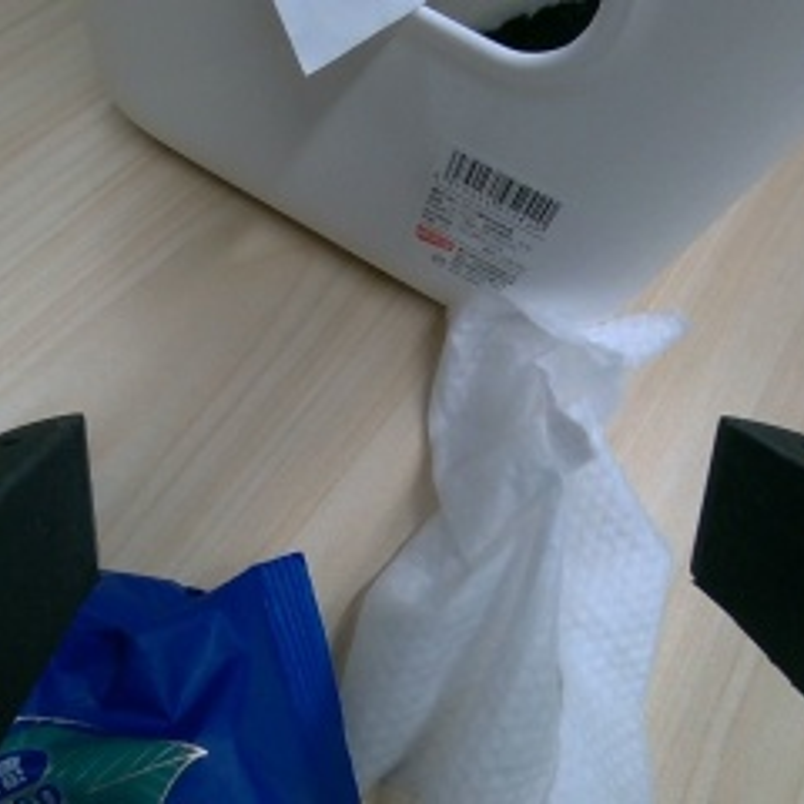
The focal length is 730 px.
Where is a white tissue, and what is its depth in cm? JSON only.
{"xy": [510, 608], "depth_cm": 15.6}
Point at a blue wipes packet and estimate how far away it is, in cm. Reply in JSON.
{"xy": [182, 711], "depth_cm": 10.3}
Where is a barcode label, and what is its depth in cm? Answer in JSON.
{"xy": [470, 175], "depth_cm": 15.7}
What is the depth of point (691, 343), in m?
0.21
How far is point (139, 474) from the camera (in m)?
0.17
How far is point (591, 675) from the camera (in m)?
0.16
